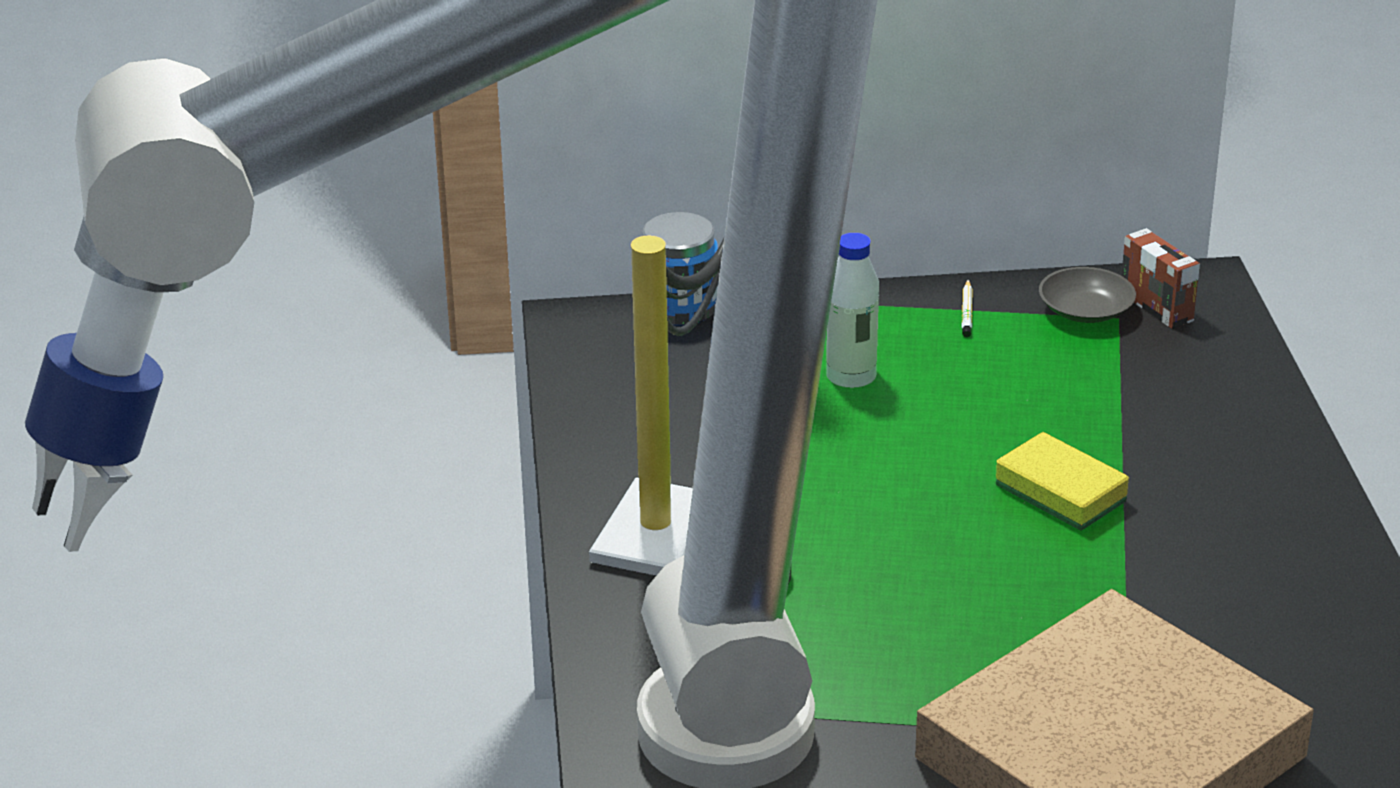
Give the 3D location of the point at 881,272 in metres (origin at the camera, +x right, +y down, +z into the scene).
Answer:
(0.199, -0.133, 2.873)

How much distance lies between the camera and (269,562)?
339.2cm

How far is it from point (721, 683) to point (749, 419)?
0.23 meters

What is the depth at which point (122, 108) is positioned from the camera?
171.7cm

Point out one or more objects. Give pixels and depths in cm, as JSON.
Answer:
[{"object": "pencil", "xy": [967, 310], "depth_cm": 263.8}, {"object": "bottle", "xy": [853, 315], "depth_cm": 249.4}]

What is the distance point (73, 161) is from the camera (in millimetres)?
4307

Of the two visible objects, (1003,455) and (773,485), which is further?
(1003,455)

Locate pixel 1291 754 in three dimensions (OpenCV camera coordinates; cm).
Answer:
(46.6, 28.4, 206.6)

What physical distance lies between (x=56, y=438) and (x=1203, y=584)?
1.01m

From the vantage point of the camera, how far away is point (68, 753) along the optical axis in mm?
3087

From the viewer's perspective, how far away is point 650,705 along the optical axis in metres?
2.10

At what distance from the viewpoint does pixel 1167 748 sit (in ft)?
6.63

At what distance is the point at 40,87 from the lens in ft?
14.87

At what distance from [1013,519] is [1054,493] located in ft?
0.14

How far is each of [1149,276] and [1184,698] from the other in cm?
66.4

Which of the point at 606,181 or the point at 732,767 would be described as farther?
the point at 606,181

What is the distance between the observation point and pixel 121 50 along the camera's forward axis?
4649 millimetres

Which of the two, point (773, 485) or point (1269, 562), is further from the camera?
point (1269, 562)
